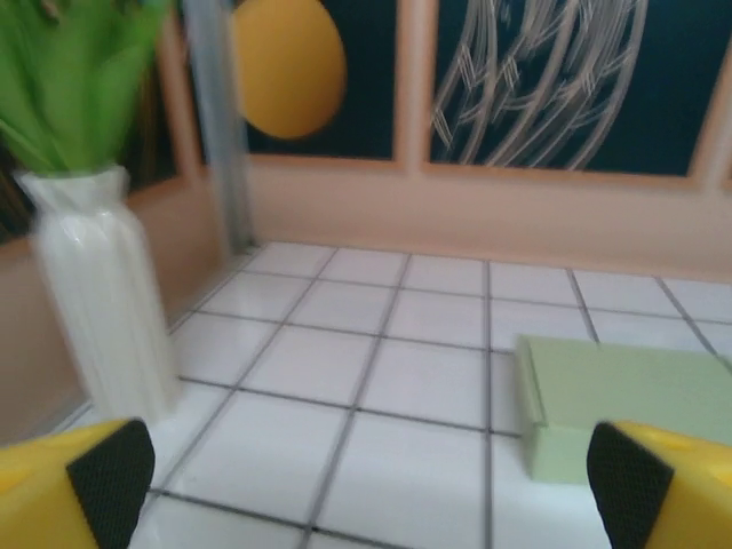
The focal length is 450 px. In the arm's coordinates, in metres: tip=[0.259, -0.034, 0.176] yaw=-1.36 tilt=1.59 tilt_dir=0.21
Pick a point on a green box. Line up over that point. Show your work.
Green box: at (575, 383)
Where the gripper would land: below the picture
Offset right in the picture ≈ 0.143 m
Offset up in the picture ≈ 0.178 m
Picture right, in the arm's axes = (cos(yaw), sin(yaw)) = (cos(-1.36), sin(-1.36)) = (0.209, -0.978)
Picture up, in the arm's axes = (-sin(yaw), cos(yaw)) = (0.978, 0.209)
Move = offset right · picture right + offset up · picture up = 0.143 · (0.209, -0.978) + 0.178 · (0.978, 0.209) = (0.204, -0.103) m
Goal = tip + move = (0.259, -0.034) + (0.204, -0.103) = (0.463, -0.137) m
Length of the move = √(0.204² + (-0.103)²) = 0.229 m
Lined up already (within 0.02 m)? 0.229 ≥ 0.02, so no
